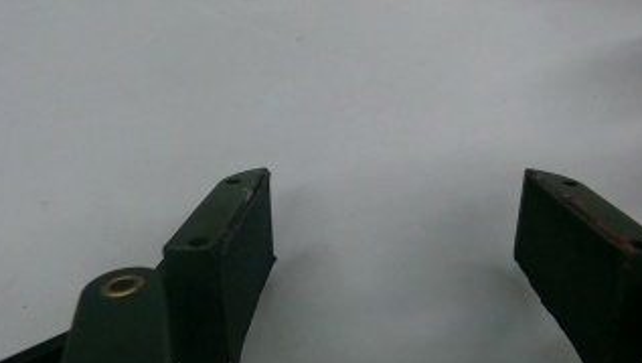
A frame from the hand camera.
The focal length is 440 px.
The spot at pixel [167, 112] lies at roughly 6 inches from the camera.
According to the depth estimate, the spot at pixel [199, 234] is 3 inches from the camera.
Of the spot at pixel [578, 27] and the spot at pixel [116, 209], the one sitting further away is the spot at pixel [578, 27].
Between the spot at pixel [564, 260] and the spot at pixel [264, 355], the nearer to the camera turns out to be the spot at pixel [564, 260].
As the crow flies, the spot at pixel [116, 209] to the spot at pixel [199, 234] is 3 inches.
